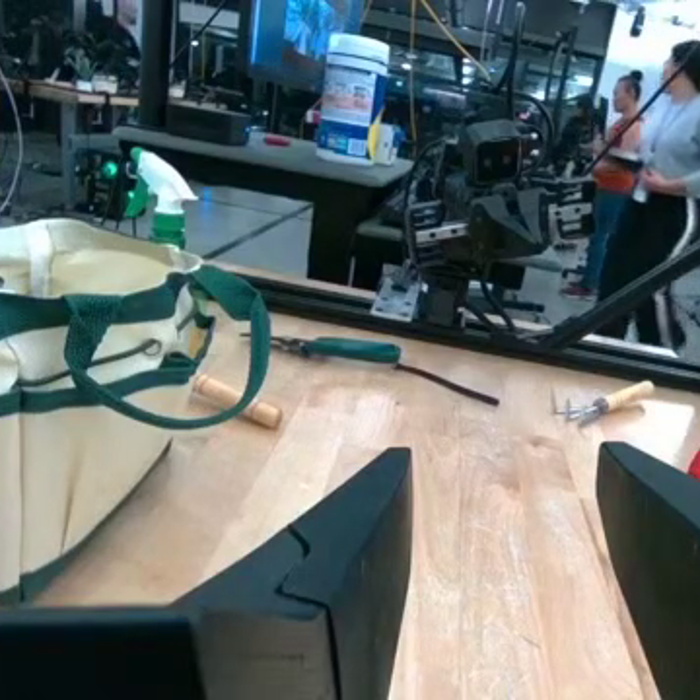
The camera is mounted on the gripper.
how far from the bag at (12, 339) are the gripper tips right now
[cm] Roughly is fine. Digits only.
26
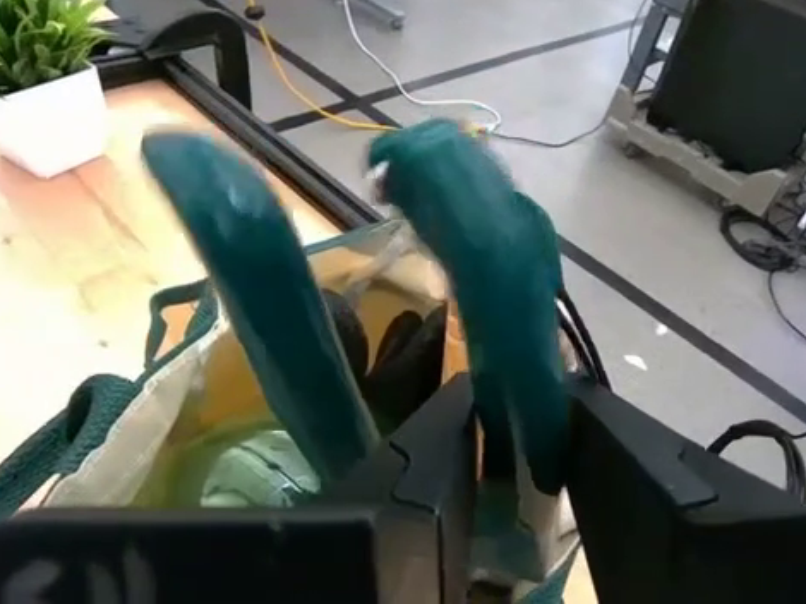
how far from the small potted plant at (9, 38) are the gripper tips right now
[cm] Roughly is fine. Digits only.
39
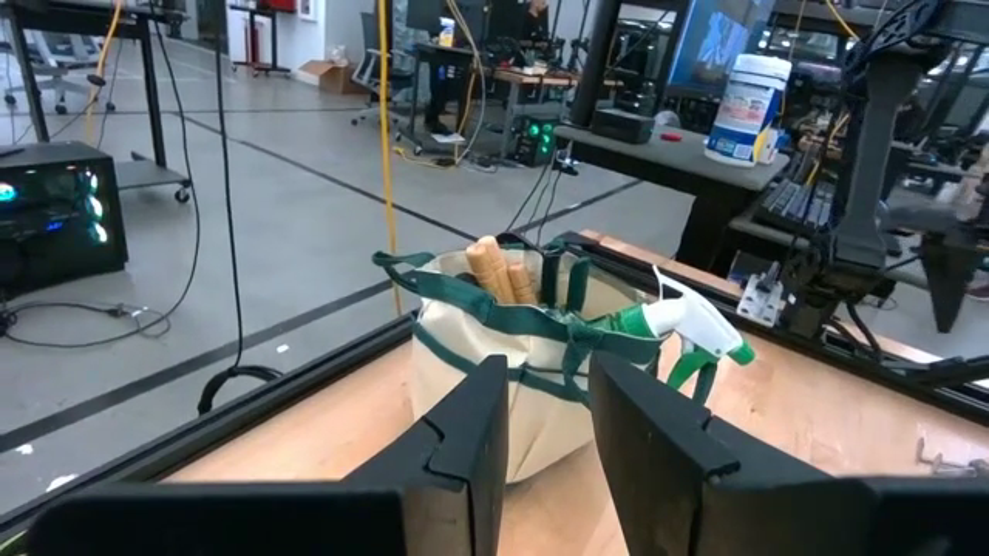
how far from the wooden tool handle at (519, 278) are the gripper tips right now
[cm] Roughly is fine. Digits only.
27
